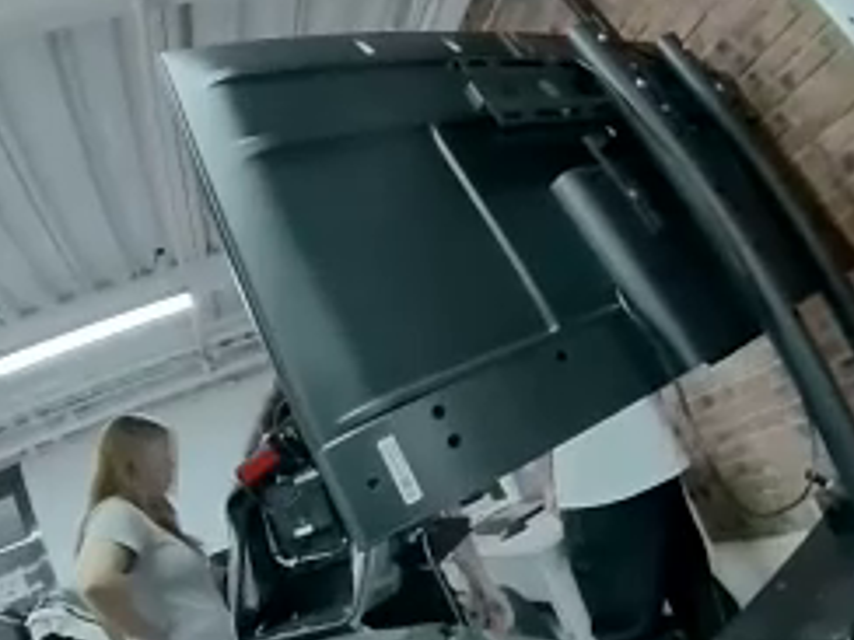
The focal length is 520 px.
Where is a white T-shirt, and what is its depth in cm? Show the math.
Pixel: (631, 452)
Opposite edges: (555, 491), (670, 433)
Size in pixels = sqrt((670 - 555)^2 + (491 - 433)^2) = 129 px
True size: about 30.5 cm
Depth = focal length * true size / size in pixels = 520 * 30.5 / 129 = 122.9 cm
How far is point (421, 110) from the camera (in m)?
0.676
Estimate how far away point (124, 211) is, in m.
2.479
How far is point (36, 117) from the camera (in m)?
1.674
